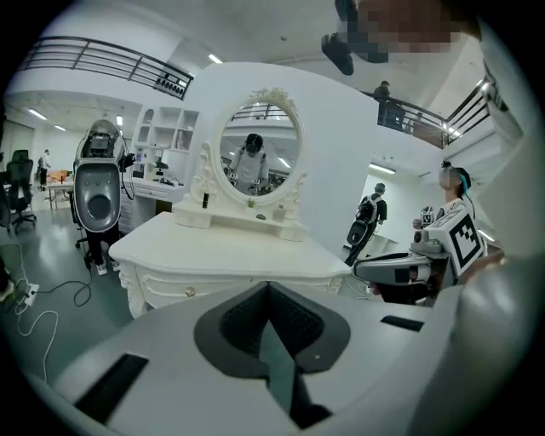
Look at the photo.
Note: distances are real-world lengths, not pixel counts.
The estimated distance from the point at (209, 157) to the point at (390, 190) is 398.9 cm.
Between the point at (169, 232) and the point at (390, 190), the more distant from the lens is the point at (390, 190).
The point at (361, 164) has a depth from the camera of 85.9 cm.
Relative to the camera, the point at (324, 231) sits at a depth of 96.2 cm.
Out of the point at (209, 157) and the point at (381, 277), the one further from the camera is the point at (209, 157).
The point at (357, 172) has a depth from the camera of 87.4 cm.
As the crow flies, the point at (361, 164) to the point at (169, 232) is 130.0 cm.
